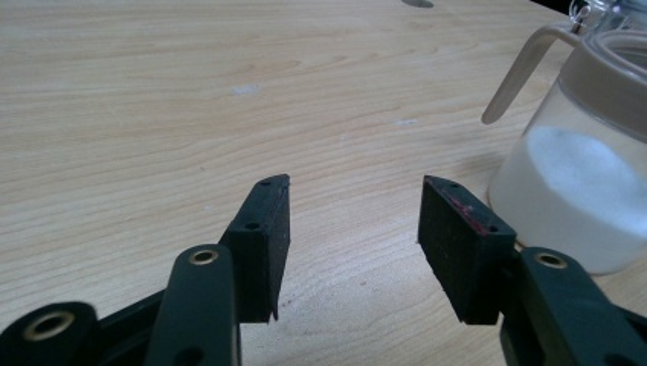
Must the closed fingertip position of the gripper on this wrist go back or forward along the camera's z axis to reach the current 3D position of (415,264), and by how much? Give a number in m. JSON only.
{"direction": "forward", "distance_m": 0.047}

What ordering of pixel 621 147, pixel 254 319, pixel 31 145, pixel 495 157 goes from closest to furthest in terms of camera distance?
pixel 254 319, pixel 621 147, pixel 31 145, pixel 495 157

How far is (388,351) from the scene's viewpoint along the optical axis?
130 mm

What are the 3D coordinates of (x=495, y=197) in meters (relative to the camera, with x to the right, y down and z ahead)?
(0.100, 0.008, 0.193)

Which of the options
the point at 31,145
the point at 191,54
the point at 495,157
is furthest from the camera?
the point at 191,54

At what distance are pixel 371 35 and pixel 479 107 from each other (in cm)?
15.7

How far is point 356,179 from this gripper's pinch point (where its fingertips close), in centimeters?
8.7

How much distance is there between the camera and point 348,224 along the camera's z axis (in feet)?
0.57

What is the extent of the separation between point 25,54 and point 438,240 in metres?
0.34

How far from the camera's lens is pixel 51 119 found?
207 millimetres

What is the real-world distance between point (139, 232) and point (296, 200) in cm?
7.8

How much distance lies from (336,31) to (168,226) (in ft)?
0.97

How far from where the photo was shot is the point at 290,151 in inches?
8.31

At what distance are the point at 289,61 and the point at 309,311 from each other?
0.767 feet

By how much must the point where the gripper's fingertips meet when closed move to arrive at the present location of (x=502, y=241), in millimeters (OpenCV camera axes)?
(28, 5, -44)

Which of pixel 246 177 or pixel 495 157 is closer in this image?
pixel 246 177

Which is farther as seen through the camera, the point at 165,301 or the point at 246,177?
the point at 246,177

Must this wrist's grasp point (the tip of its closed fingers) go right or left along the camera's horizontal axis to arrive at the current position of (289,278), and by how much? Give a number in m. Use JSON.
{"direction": "left", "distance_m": 0.025}

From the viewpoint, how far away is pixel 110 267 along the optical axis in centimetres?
14.2

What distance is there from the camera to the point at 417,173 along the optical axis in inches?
8.26

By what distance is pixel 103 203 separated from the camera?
166mm

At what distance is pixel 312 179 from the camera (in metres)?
0.20

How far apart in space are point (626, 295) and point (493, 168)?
95 millimetres

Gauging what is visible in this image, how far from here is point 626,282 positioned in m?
0.17

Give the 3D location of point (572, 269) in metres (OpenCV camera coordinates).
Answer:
(0.047, 0.016, 0.062)

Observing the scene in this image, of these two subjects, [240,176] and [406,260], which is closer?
[406,260]

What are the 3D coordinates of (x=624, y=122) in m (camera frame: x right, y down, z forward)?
(0.116, -0.023, 0.127)
